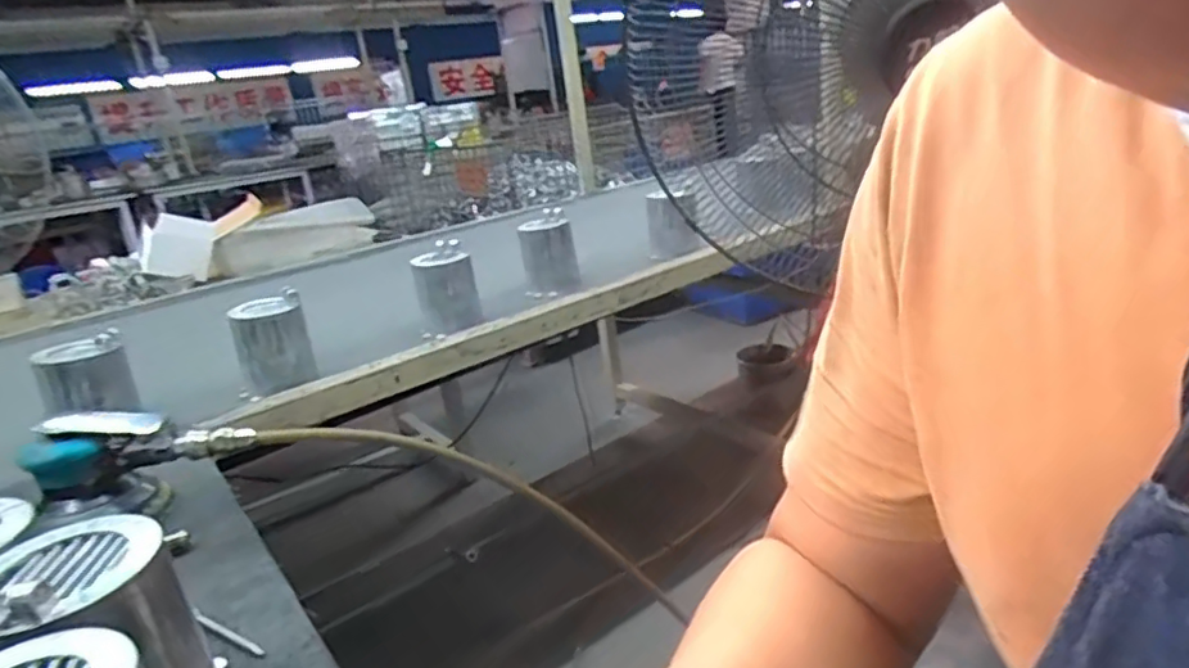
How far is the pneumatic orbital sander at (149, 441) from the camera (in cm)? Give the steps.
Edges: (16, 462), (255, 433)
True size ≈ 20.0 cm
Size in pixels = √((255 − 16)² + (462 − 433)²) = 241 px
Focal length ≈ 710 px
Distance = focal length × true size ÷ size in pixels = 710 × 20.0 ÷ 241 = 58.9 cm
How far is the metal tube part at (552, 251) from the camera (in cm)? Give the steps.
Edges: (545, 209), (562, 294)
True size ≈ 14.2 cm
Size in pixels = √((562 − 545)² + (294 − 209)²) = 87 px
Distance = focal length × true size ÷ size in pixels = 710 × 14.2 ÷ 87 = 115.9 cm
